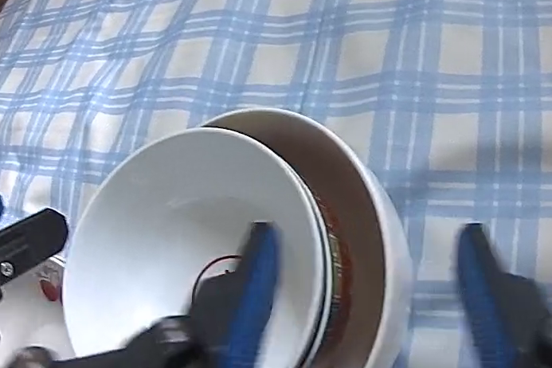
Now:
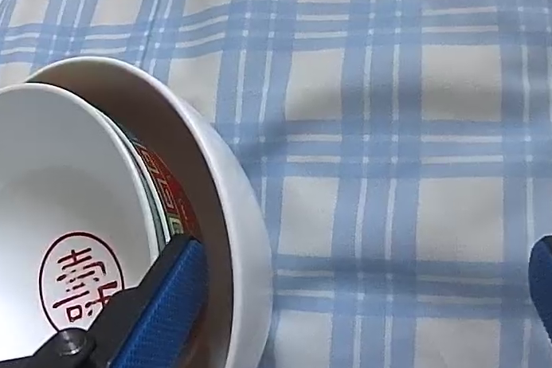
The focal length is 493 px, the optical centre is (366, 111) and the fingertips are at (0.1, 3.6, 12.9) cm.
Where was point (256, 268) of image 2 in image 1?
[401, 292]
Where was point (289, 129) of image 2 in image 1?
[432, 177]
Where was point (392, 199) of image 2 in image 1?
[516, 235]
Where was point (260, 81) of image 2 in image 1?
[407, 137]
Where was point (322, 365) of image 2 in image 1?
out of view
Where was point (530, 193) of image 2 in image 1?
out of view
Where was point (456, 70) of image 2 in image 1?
out of view
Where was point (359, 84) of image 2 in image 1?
[492, 141]
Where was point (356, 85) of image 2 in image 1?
[489, 143]
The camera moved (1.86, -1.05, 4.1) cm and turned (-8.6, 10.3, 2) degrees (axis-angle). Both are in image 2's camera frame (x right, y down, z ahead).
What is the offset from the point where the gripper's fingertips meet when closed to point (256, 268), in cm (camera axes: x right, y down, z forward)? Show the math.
Same point in image 1: (401, 292)
Lens distortion: too large to triangulate
Estimated depth ≈ 12.2 cm
Right of the camera ≈ -2.9 cm
Down from the camera ≈ 4.1 cm
From the fingertips = (right, down, depth) − fingertips = (-2.9, 4.1, 12.2) − (0.1, 3.6, 12.9) = (-3.0, 0.5, -0.7) cm
Between the fingers? maybe
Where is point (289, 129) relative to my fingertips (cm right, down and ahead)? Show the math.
Same point in image 1: (432, 177)
Lens distortion: small
Without the rotation = (432, 177) rotated by (8.6, -10.3, -2) degrees = (344, 101)
Shift in x = 344 − 289 = 55 px
Pixels from centre = 344 − 366 = -22 px
Depth = (focal length × move right − pixels from centre × move ahead) ÷ shift = (493 × 1.86 − (-22) × 4.1) ÷ 55 = (916.98 − (-90.2)) ÷ 55 = 1007.18 ÷ 55 = 18.3 cm
Right of the camera = (x − centre x) × depth ÷ focal length = (289 − 366) × 18.3 ÷ 493 = -2.9 cm
Down from the camera = (y − centre y) × depth ÷ focal length = (129 − 111) × 18.3 ÷ 493 = 0.7 cm
From the fingertips = (right, down, depth) − fingertips = (-2.9, 0.7, 18.3) − (0.1, 3.6, 12.9) = (-3.0, -2.9, 5.4) cm
Between the fingers? no
